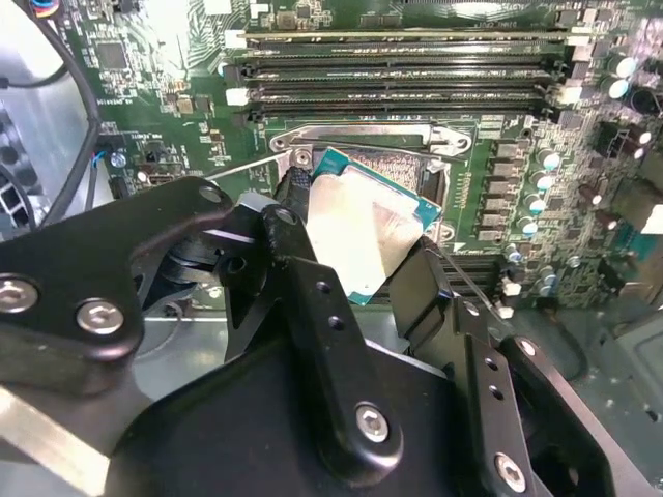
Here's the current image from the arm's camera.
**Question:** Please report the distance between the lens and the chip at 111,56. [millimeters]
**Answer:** Approximately 190 mm.

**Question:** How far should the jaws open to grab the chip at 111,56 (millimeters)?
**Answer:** Approximately 13 mm.

